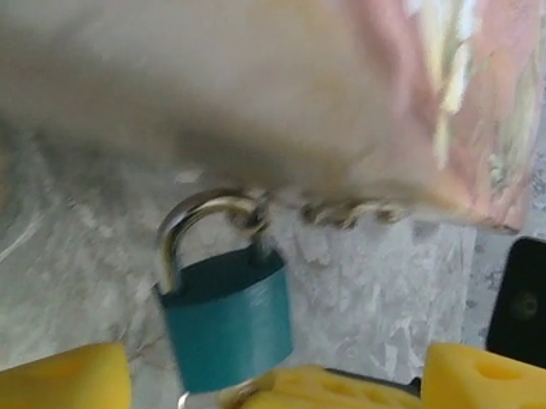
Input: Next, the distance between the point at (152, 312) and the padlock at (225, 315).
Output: 6.2 cm.
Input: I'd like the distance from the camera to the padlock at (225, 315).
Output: 10.7 cm.
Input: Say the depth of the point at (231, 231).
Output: 19.0 cm.
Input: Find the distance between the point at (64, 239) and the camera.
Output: 13.1 cm.
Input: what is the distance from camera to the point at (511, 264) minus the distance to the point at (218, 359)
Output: 6.8 cm.
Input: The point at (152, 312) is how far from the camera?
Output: 16.3 cm.
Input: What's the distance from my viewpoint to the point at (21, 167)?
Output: 11.8 cm.
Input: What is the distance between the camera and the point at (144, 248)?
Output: 15.5 cm.
